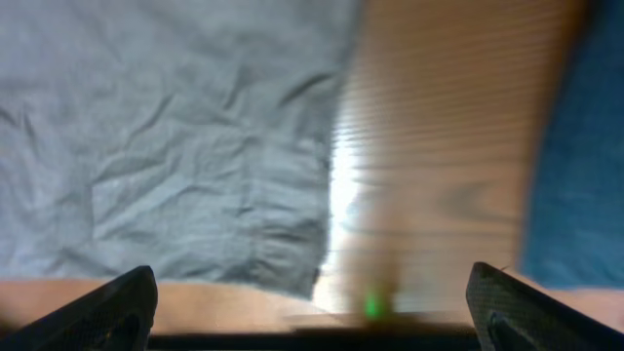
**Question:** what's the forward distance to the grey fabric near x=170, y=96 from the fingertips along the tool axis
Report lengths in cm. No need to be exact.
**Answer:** 14

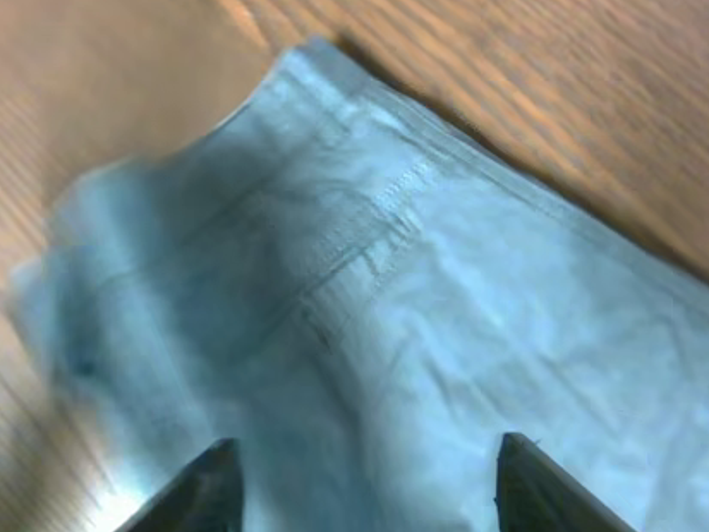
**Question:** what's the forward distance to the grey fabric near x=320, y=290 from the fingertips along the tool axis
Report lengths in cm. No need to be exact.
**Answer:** 20

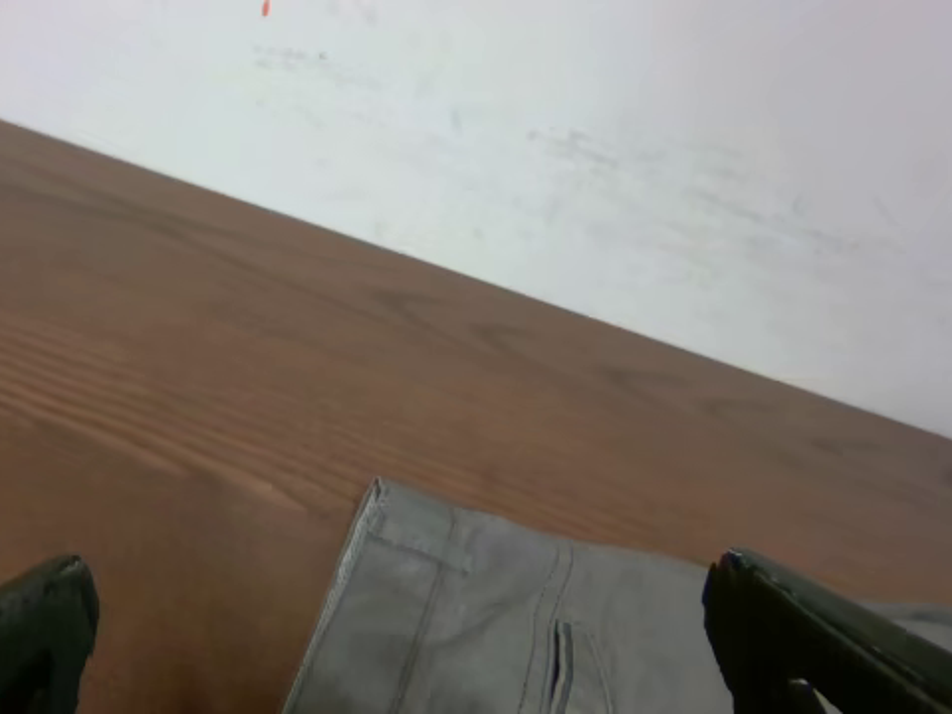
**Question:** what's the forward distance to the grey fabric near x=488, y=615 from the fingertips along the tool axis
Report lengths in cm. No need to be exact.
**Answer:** 14

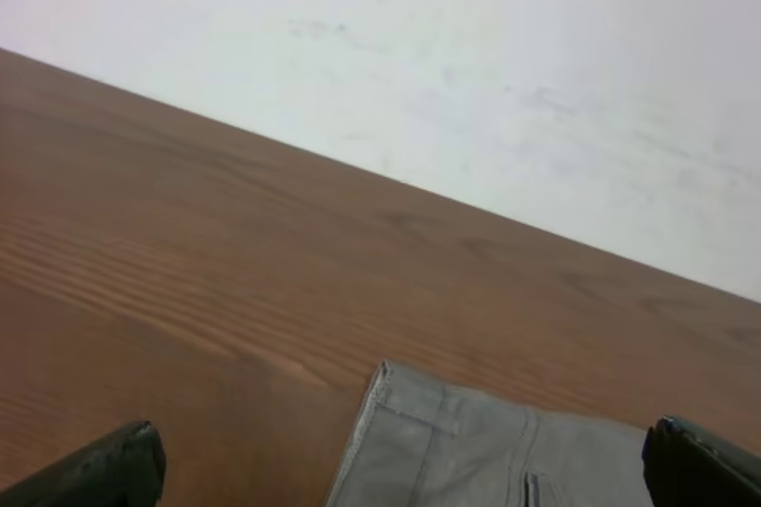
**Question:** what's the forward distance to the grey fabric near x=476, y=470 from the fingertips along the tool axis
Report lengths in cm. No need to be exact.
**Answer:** 14

